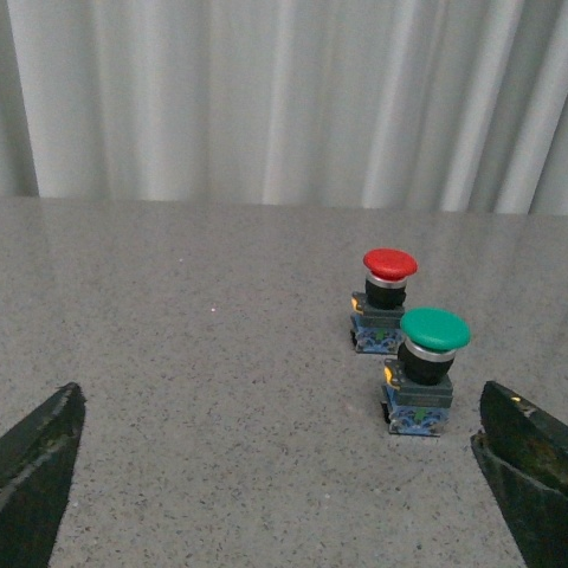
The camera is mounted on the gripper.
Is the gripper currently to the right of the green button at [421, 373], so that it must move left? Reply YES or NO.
NO

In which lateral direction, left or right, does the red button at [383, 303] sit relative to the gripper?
right

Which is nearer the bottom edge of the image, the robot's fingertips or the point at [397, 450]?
the point at [397, 450]

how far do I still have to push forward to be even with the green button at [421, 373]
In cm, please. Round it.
~13 cm

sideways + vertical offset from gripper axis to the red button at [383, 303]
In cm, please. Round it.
10 cm to the right, then 11 cm down

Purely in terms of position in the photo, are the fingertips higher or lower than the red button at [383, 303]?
lower

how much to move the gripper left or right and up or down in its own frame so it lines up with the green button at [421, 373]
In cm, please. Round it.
10 cm to the right, then 11 cm down

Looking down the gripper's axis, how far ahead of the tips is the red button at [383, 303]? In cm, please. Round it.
~22 cm

